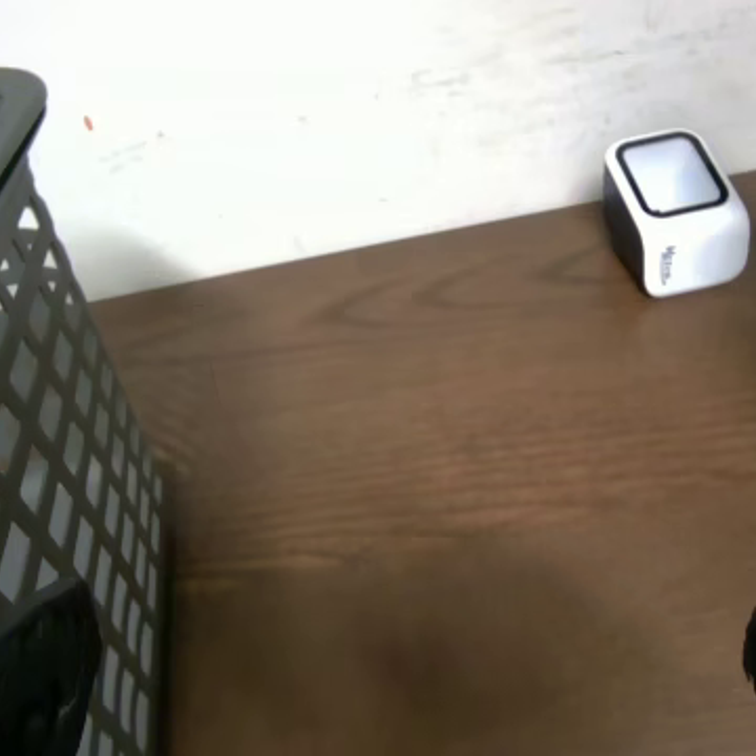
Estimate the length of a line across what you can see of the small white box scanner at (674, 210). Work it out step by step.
Physical size ≈ 13.6 cm
Edge pixels: (655, 133), (694, 287)
Size in pixels = sqrt((694 - 655)^2 + (287 - 133)^2) = 159 px
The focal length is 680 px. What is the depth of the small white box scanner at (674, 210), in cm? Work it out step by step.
Distance = focal length * physical size / size in pixels = 680 * 13.6 / 159 = 58.2 cm
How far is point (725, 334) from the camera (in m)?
0.520
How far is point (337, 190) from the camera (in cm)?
63.8
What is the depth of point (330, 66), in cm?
56.6
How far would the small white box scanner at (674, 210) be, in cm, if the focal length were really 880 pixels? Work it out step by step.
Distance = focal length * physical size / size in pixels = 880 * 13.6 / 159 = 75.3 cm
